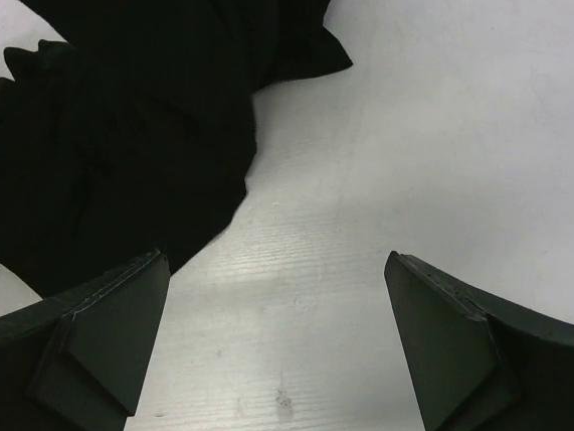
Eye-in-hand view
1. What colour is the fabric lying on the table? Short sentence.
The fabric is black.
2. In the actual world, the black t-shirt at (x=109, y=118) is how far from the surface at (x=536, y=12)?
12.6in
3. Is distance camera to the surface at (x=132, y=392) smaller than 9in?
Yes
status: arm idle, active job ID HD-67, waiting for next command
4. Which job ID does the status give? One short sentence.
The active job ID is HD-67.
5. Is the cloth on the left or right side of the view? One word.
Left
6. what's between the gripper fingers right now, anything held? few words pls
Nothing, gripper is open
